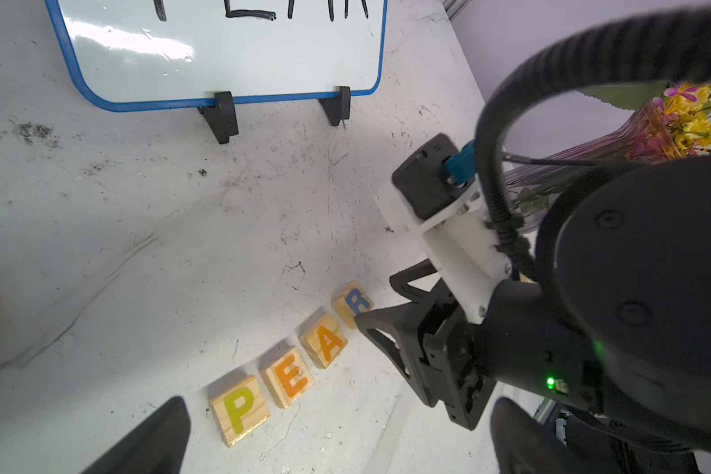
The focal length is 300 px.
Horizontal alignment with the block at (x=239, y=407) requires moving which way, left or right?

left

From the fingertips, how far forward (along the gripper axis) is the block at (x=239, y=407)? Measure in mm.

around 68 millimeters

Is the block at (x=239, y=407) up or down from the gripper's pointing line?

down

